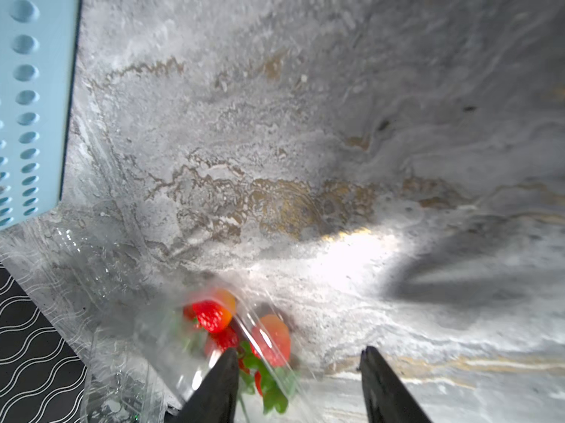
Q: lateral offset of the strawberry at (272, 326) from the end effector's fingertips. Tell me briefly. Maybe 2.1 cm left.
how should u move the fingers to reach the blue basket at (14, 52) (side, height, depth)
Reply in plain English. To get to the blue basket: 13.3 cm left, 10.1 cm up and 7.0 cm forward.
if the hand moves 2 cm straight ahead, does it still fall short of the strawberry at (272, 326) Yes.
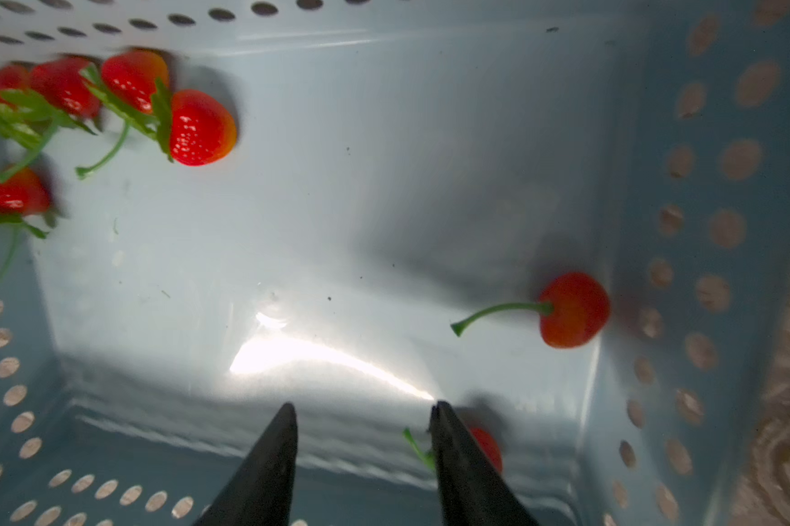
Q: lateral offset of the strawberry at (55, 77) from the end effector's fingertips. Tell me briefly. Maybe 12.7 cm left.
how should u move the fingers to reach the red berry at (203, 122) (side, height, depth)
Reply in plain English. To get to the red berry at (203, 122): 6.4 cm left, 7.6 cm up and 6.0 cm forward.
if the hand moves 10 cm straight ahead, does it still fall short of the blue basket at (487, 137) No.
